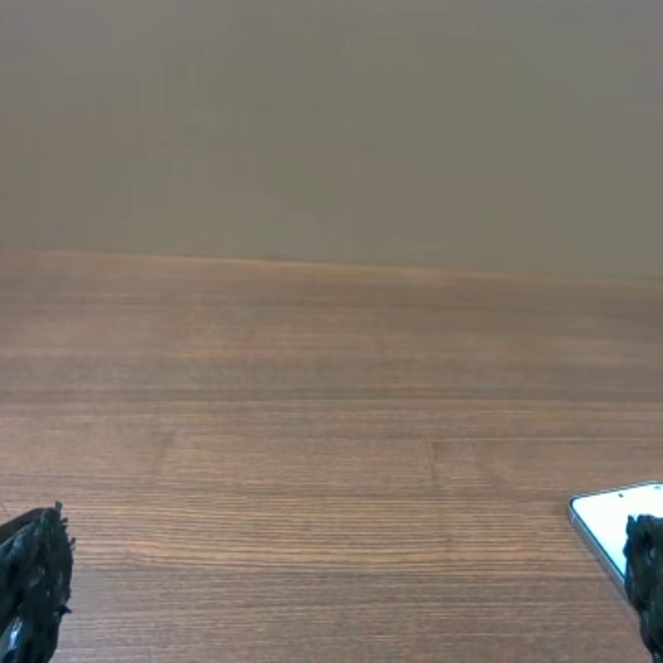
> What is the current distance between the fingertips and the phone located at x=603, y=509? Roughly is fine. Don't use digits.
twenty-eight centimetres
